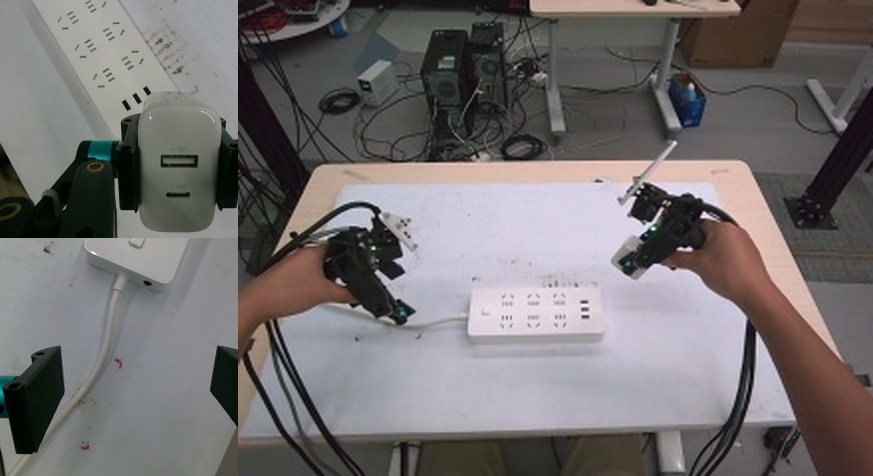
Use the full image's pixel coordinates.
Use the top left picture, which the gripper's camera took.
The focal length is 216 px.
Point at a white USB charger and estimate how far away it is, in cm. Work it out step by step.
Location: (180, 166)
Endpoints: (140, 162), (216, 162)
Apparent size = 216 − 140 = 76 px
True size ≈ 3.0 cm
Distance = focal length × true size / apparent size = 216 × 3.0 / 76 = 8.5 cm
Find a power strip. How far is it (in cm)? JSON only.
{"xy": [107, 54], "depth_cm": 24.8}
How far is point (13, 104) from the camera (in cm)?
27.5
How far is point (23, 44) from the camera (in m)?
0.284
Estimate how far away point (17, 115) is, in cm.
27.4
